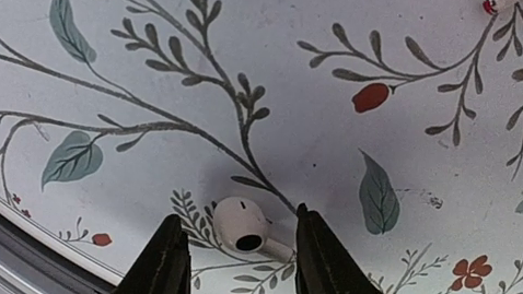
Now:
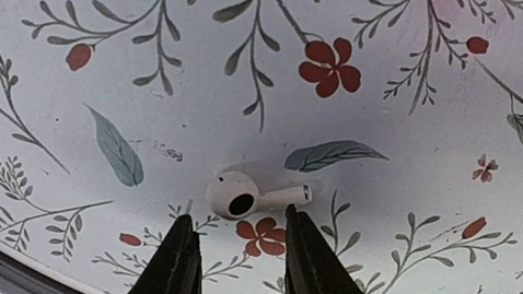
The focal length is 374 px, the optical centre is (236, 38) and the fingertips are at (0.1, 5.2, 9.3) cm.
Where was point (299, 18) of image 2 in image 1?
out of view
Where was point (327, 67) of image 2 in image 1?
out of view
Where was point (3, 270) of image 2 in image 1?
out of view
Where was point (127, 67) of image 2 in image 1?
[424, 114]
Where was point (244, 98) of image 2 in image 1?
[511, 151]
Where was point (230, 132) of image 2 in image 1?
[489, 181]
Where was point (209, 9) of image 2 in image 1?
[511, 67]
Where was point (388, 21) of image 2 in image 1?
out of view
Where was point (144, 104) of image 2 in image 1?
[428, 153]
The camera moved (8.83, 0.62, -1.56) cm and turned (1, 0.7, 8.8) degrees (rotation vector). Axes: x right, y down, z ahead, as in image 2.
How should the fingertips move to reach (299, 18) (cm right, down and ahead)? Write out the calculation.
Match in image 1: out of view, so can't triangulate
Depth ≈ 10.4 cm
Right of the camera = (x - centre x) * depth / focal length = (299 - 236) * 10.4 / 374 = 1.8 cm
Down from the camera = (y - centre y) * depth / focal length = (18 - 38) * 10.4 / 374 = -0.6 cm
Offset = (right, down, depth) - fingertips = (1.8, -0.6, 10.4) - (0.1, 5.2, 9.3) = (1.7, -5.8, 1.1) cm
Would closing now pinch that exact spot? no
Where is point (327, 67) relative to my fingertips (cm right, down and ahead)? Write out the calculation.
Match in image 1: out of view, so can't triangulate
Depth ≈ 10.5 cm
Right of the camera = (x - centre x) * depth / focal length = (327 - 236) * 10.5 / 374 = 2.6 cm
Down from the camera = (y - centre y) * depth / focal length = (67 - 38) * 10.5 / 374 = 0.8 cm
Offset = (right, down, depth) - fingertips = (2.6, 0.8, 10.5) - (0.1, 5.2, 9.3) = (2.5, -4.4, 1.2) cm
Would closing now pinch that exact spot? no
